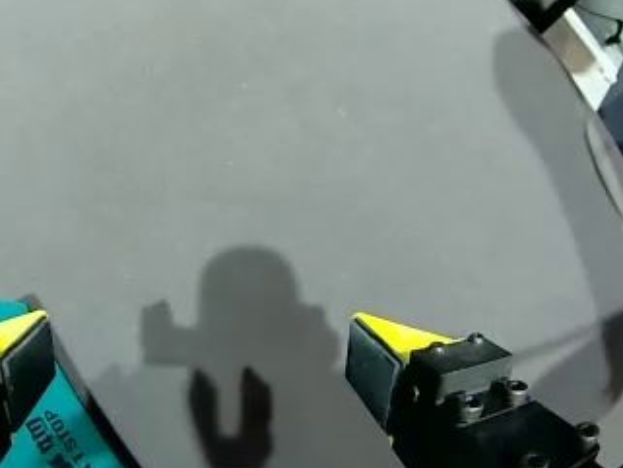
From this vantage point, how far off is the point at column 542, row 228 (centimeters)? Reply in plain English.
The range from the camera to the point at column 542, row 228 is 36.3 cm.

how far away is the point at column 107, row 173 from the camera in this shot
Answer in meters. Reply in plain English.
Seen from the camera, the point at column 107, row 173 lies at a depth of 0.282 m.

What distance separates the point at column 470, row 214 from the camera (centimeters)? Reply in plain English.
The camera sees the point at column 470, row 214 at a depth of 34.5 cm.

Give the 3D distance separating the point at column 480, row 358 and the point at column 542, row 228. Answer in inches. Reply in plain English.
The direct distance between the point at column 480, row 358 and the point at column 542, row 228 works out to 13.6 in.

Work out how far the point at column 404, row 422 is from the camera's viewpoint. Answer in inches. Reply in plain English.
The point at column 404, row 422 lies at roughly 3.5 in from the camera.

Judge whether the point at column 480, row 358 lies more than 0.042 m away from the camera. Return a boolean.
True

